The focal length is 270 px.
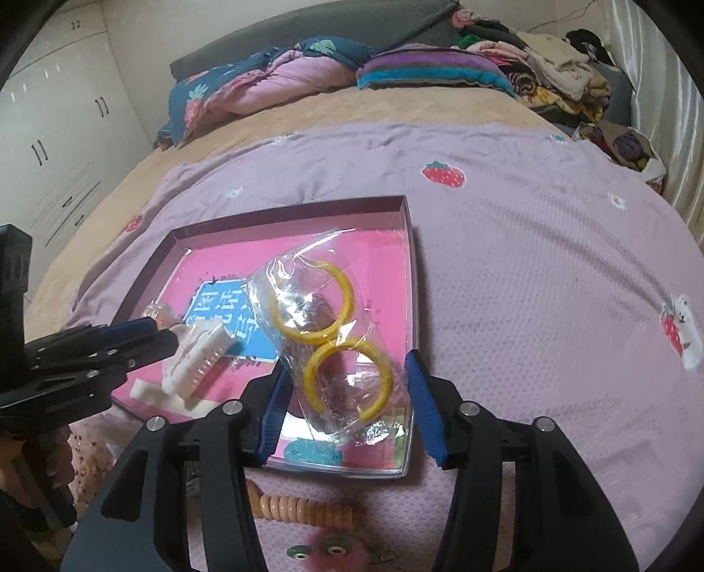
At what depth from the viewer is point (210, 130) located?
0.99m

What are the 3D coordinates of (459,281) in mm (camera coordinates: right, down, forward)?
(89, -6, 207)

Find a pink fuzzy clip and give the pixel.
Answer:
(325, 549)

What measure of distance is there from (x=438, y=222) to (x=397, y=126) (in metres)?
0.32

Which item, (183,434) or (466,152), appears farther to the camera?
(466,152)

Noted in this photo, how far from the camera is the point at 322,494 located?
129 millimetres

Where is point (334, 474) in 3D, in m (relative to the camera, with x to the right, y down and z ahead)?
(-0.007, 0.090, 0.109)

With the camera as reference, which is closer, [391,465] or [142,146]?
[391,465]

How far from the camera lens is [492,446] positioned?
0.05 metres

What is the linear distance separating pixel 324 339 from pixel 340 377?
1.6 cm

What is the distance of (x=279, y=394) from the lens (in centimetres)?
8.7

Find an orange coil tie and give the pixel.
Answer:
(303, 510)

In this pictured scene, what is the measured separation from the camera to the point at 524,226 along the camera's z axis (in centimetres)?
22.8

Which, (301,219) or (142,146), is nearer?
(301,219)

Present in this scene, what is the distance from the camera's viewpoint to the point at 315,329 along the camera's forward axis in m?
0.10

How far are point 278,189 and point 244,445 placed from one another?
1.170 feet

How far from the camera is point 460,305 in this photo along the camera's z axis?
0.635ft

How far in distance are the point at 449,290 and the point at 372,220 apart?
10.7 centimetres

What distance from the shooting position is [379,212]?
10.09 inches
